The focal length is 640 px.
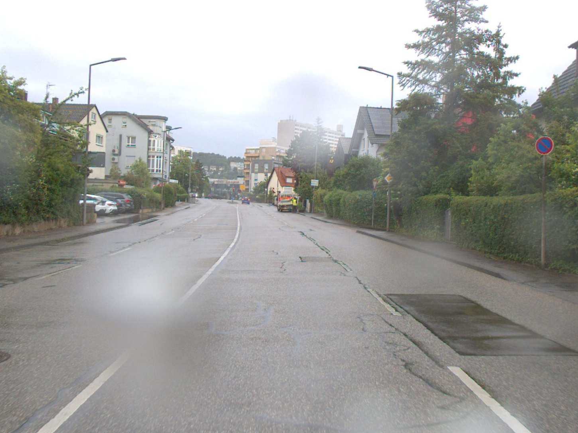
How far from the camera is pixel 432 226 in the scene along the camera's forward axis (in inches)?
1072

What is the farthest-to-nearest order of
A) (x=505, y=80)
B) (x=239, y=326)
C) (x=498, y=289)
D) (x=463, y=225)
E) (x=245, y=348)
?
(x=505, y=80), (x=463, y=225), (x=498, y=289), (x=239, y=326), (x=245, y=348)

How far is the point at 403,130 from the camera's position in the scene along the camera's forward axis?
106 ft

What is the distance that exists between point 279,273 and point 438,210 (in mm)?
13438

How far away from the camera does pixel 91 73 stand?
114 ft

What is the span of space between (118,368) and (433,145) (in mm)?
27081

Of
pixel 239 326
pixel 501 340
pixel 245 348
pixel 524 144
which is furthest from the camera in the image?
pixel 524 144

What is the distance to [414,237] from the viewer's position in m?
28.2

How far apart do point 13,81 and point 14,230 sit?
18.9 feet

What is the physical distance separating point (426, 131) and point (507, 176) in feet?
34.5

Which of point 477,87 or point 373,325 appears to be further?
point 477,87

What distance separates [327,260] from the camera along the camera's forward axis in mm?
17851

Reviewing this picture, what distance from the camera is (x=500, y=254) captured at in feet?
62.6

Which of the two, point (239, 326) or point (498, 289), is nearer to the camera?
point (239, 326)

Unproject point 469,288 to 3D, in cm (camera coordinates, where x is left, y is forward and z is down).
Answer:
(-341, 1214, 130)

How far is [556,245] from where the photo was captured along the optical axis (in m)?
14.9

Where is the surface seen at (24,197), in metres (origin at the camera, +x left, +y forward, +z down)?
(10.40, 25.56, -0.73)

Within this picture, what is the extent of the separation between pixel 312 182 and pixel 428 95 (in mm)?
38253

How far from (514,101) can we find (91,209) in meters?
24.2

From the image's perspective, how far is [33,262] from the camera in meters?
16.3

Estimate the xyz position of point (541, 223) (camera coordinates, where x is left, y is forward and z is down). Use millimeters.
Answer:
(-6131, 15554, 171)

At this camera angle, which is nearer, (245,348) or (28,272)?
(245,348)

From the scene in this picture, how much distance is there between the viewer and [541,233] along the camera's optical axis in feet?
51.3
